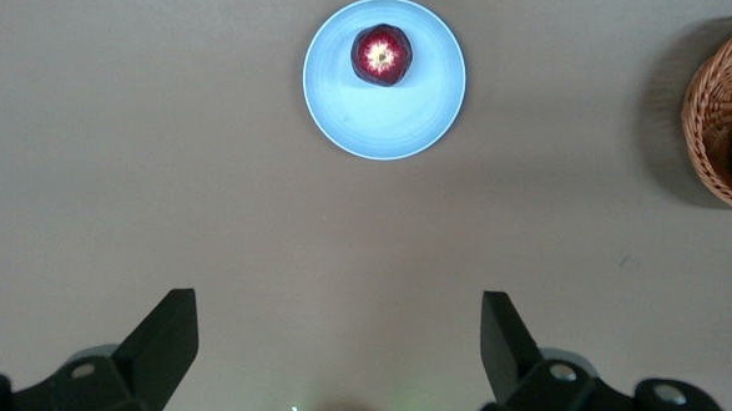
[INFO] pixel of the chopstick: no chopstick visible
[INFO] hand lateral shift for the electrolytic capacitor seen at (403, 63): no electrolytic capacitor in view
[INFO] the apple seen at (382, 56) target offset from the gripper tips: 2.4 cm to the right, then 11.8 cm up, then 37.5 cm forward
